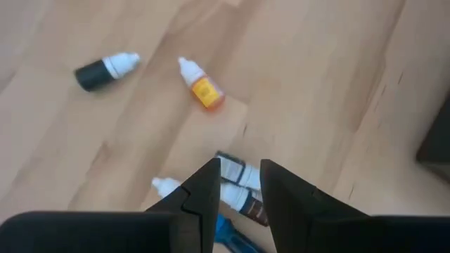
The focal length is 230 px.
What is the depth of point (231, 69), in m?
0.196
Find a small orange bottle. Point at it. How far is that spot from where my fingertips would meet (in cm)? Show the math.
Where the fingertips would meet: pixel (245, 166), depth ≈ 10.9 cm
Small orange bottle: pixel (207, 91), depth ≈ 17.3 cm
Ahead = object depth - fingertip depth = 17.3 - 10.9 = 6.4 cm
Right of the fingertips ≈ -2.3 cm
Down from the fingertips ≈ -4.6 cm
Distance = sqrt(ahead^2 + right^2 + down^2) = sqrt(6.4^2 + (-2.3)^2 + (-4.6)^2) = 8.2 cm
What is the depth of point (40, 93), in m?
0.186
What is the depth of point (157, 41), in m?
0.197
